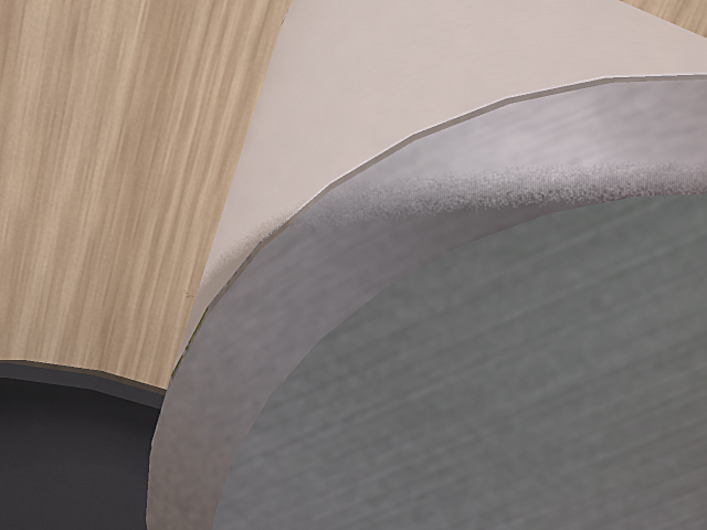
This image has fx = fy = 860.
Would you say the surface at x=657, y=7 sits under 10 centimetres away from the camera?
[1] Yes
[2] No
[2]
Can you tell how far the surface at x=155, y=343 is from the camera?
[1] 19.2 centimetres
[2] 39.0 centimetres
[1]
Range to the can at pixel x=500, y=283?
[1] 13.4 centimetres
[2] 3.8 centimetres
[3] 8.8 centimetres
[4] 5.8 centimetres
[2]
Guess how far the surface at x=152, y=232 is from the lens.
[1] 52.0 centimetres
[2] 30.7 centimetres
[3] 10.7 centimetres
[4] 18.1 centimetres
[4]
